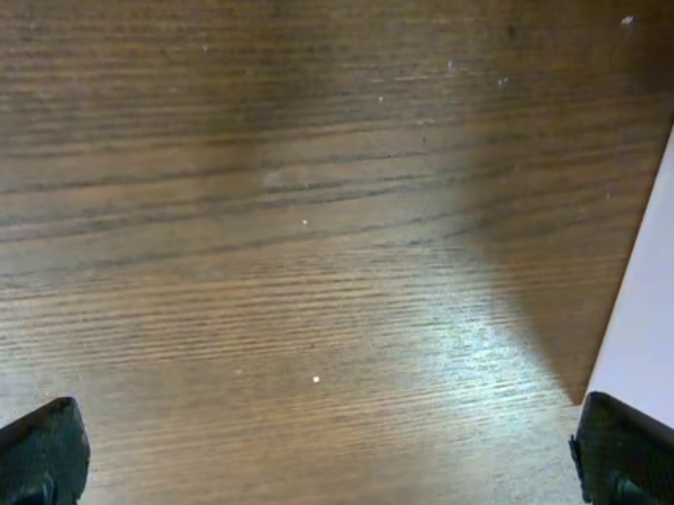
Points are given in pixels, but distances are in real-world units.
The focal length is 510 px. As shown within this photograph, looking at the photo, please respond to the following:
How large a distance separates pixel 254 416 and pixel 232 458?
0.02 m

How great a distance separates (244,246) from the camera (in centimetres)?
13.6

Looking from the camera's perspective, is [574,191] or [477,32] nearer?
[477,32]

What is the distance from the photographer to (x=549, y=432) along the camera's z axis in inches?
7.70

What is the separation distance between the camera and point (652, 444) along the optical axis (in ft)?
0.24

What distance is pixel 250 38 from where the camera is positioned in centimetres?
11.4

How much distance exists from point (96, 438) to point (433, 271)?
113mm

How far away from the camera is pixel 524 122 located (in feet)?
0.45

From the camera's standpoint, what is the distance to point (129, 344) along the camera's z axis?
0.14 metres

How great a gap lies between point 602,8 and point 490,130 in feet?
0.13

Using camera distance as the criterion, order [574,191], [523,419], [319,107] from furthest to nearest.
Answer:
1. [523,419]
2. [574,191]
3. [319,107]

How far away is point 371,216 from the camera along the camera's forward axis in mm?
140

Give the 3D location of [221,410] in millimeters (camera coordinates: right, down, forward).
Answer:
(-36, 49, 158)

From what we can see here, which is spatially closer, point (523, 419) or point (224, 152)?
point (224, 152)

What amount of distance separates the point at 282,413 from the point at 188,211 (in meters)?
0.07

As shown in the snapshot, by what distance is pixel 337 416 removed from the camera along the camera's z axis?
16.9 cm

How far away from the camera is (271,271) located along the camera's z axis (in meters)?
0.14

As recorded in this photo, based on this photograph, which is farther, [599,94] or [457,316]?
[457,316]

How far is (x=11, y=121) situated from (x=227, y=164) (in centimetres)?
4.8

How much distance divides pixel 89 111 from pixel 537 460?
7.78 inches

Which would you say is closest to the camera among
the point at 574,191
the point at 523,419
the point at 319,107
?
the point at 319,107

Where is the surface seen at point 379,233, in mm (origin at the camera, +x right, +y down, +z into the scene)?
(12, -5, 143)

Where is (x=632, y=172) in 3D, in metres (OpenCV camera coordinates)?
(0.089, -0.024, 0.152)
